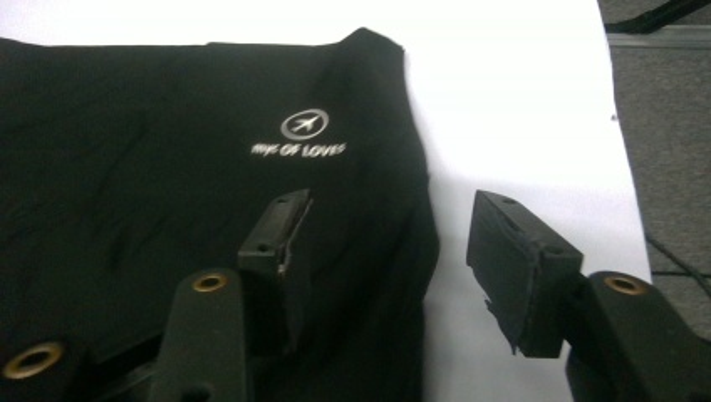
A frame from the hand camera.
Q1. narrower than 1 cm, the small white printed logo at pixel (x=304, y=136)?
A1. No

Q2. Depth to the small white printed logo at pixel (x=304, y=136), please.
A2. 18.5 cm

